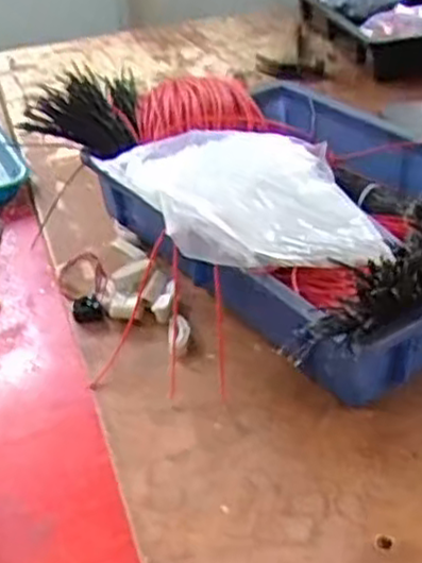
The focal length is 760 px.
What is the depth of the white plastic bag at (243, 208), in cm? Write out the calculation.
Edges: (92, 160), (391, 258)
True span ≈ 28.1 cm
Span in the image = sqrt((391 - 92)^2 + (258 - 160)^2) = 315 px
Depth = focal length * true span / span in the image = 760 * 28.1 / 315 = 67.8 cm
